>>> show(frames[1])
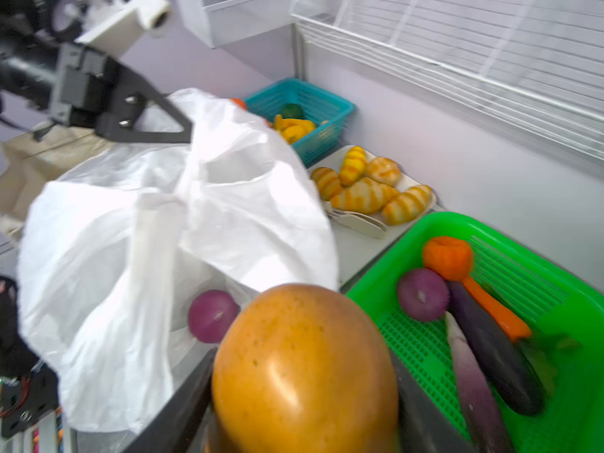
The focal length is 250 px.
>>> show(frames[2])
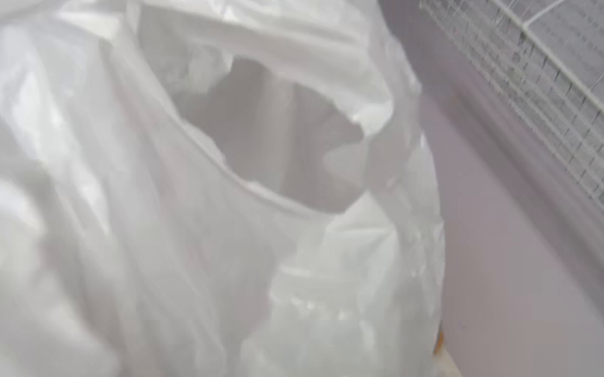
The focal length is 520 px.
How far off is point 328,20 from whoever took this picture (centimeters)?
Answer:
13.7 cm.
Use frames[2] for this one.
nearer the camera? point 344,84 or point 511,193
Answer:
Point 344,84.
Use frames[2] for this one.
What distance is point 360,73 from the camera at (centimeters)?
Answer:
13.7 cm.
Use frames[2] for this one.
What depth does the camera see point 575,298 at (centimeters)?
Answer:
51.9 cm.
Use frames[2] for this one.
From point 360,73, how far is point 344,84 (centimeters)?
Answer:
0.4 cm.
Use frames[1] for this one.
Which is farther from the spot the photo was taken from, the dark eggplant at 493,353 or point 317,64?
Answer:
Point 317,64.
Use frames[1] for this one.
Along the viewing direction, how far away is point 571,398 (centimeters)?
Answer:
30.1 cm.
